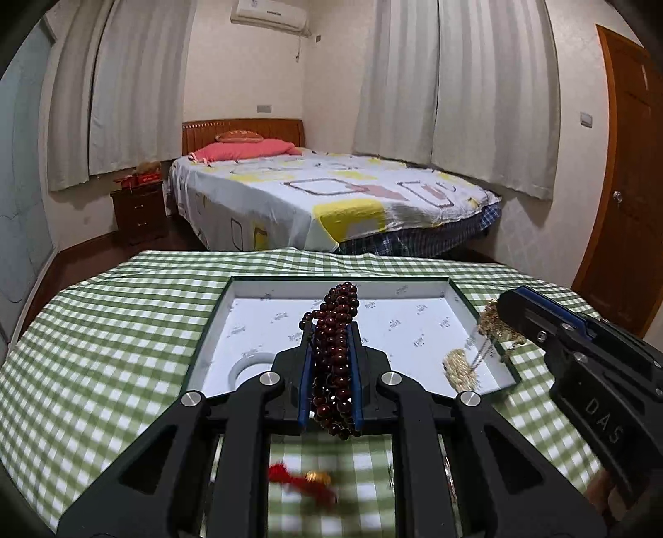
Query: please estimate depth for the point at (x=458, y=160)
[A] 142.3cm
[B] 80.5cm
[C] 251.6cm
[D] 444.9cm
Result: A
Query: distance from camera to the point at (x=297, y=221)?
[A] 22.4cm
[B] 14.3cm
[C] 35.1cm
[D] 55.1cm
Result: D
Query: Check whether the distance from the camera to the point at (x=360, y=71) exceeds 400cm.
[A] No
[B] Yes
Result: A
